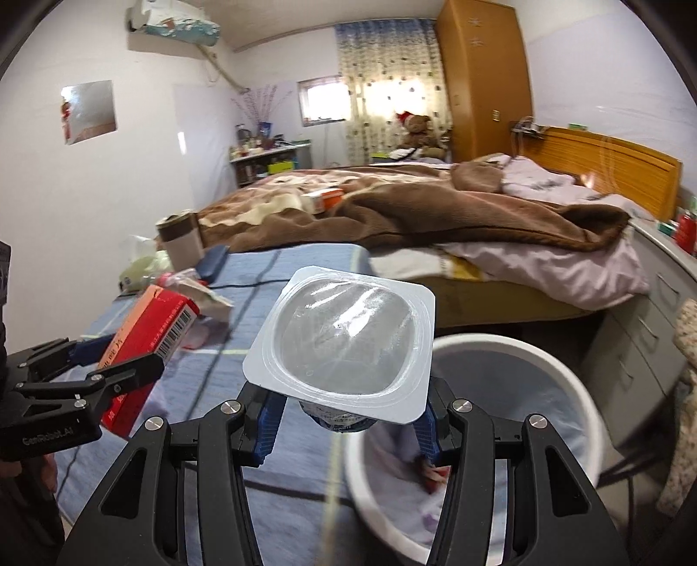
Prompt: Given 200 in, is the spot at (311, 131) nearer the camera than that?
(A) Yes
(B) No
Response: (A)

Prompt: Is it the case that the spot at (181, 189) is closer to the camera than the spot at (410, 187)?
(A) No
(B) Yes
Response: (A)

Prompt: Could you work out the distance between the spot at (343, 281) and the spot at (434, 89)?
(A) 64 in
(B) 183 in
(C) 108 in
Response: (C)

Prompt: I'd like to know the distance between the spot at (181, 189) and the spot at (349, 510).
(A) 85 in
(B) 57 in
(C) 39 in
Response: (A)

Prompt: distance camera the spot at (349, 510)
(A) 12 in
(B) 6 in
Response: (B)

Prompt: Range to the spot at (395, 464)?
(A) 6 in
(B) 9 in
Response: (B)

